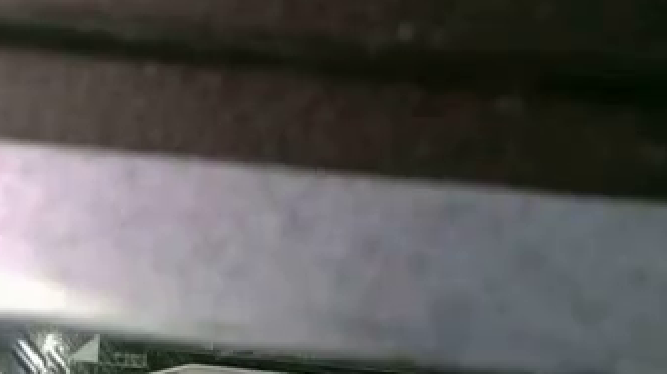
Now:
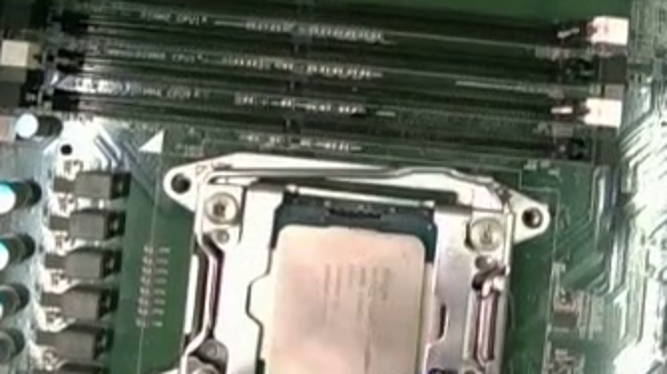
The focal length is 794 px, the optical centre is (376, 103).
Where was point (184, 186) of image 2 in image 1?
out of view
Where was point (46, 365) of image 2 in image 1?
out of view
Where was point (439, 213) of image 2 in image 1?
out of view
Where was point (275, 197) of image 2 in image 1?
out of view
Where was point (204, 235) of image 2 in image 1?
out of view
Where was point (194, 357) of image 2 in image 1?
out of view
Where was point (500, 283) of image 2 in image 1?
out of view
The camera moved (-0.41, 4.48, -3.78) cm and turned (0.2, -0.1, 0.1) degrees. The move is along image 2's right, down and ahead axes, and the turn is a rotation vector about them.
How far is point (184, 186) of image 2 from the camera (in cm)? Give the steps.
In image 1: out of view, so can't triangulate
Depth by eye: about 21.2 cm
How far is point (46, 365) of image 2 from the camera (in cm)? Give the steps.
In image 1: out of view, so can't triangulate
Depth by eye: about 20.8 cm
